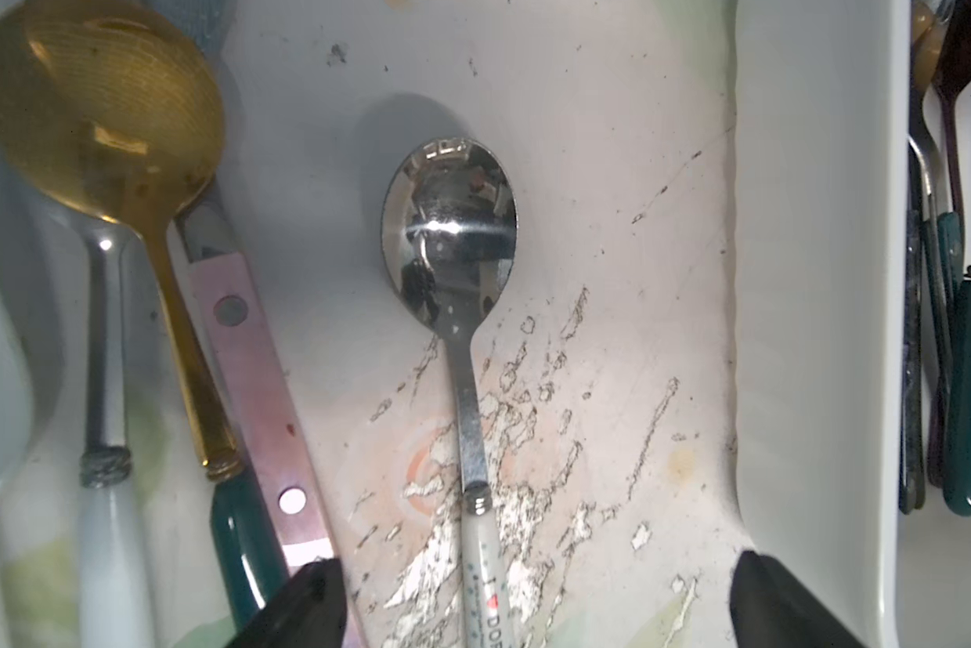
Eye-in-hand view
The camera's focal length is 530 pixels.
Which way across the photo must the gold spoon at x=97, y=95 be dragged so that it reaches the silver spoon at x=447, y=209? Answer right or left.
right
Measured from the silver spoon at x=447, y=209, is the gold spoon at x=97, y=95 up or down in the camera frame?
up
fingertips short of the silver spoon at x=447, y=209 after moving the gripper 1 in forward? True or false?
true
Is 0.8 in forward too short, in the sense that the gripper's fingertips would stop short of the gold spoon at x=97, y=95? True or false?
true
